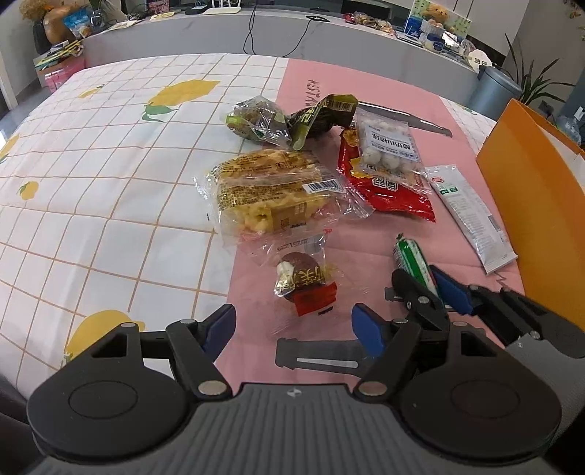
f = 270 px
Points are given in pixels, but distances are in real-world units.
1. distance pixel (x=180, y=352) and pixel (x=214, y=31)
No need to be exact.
63 inches
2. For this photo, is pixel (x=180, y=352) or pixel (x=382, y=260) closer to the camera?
Pixel (x=180, y=352) is in front.
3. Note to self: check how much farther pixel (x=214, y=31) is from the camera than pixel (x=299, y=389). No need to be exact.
Something like 41 inches.
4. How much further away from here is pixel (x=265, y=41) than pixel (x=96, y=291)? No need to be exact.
Pixel (x=265, y=41) is farther by 39 inches.
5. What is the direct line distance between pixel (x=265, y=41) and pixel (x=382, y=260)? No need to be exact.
Straight line: 57 inches.
